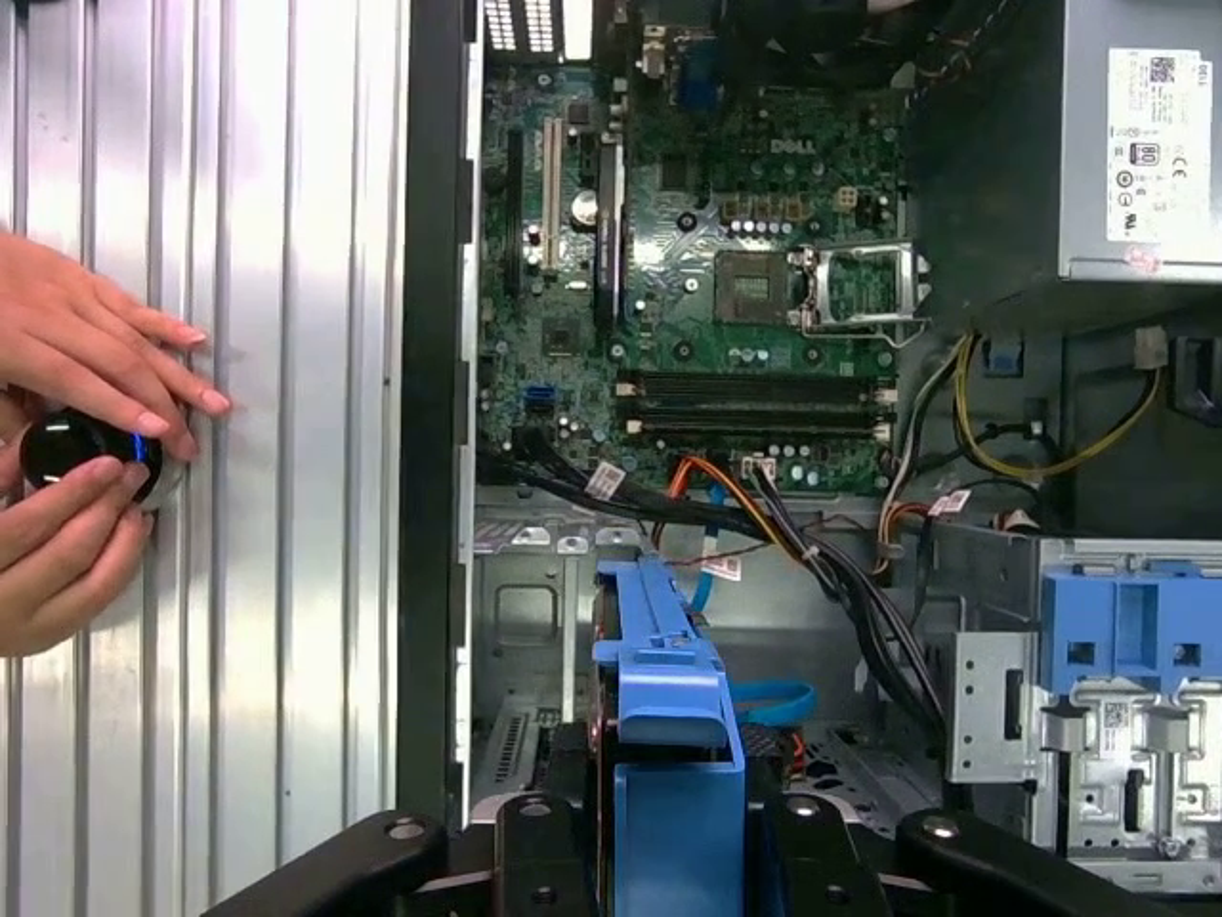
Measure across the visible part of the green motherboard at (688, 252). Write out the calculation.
Real span ≈ 20.0 cm
Endpoints: (678, 455), (696, 111)
Span in the image = √((696 − 678)² + (455 − 111)²) = 344 px
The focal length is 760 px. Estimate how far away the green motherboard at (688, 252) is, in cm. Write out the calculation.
Distance from the camera = focal length × real span / span in the image = 760 × 20.0 / 344 = 44.2 cm
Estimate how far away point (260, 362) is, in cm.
45.1
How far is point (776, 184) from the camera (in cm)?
43.7
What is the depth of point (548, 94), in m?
0.435
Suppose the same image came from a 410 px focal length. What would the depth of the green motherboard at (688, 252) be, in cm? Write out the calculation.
Distance from the camera = focal length × real span / span in the image = 410 × 20.0 / 344 = 23.8 cm
